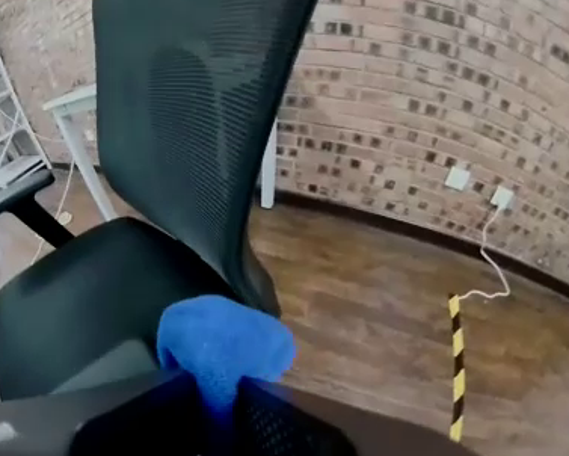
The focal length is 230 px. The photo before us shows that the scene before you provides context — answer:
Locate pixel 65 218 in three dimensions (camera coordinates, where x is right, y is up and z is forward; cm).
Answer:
(-148.6, 11.0, 112.1)

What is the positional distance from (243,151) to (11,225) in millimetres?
2320

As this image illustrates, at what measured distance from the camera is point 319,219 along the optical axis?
1261 mm

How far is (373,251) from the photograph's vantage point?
44.02 inches

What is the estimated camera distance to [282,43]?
5.50 inches

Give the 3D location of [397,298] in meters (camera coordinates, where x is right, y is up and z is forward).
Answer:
(0.482, -0.278, 0.931)

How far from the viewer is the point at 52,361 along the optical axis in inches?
7.93

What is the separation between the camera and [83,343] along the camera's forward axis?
24.0 cm

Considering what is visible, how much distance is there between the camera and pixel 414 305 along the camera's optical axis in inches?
35.81

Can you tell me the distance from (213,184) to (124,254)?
32.7cm

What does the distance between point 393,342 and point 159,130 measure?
0.942 metres

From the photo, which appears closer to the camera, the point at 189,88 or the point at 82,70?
the point at 189,88

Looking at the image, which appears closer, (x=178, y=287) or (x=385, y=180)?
(x=178, y=287)

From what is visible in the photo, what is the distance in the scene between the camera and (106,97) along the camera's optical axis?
1.014ft

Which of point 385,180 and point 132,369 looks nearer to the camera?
point 132,369

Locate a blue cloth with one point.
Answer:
(222, 342)

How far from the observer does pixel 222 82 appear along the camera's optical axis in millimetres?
178

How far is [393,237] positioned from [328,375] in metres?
0.794
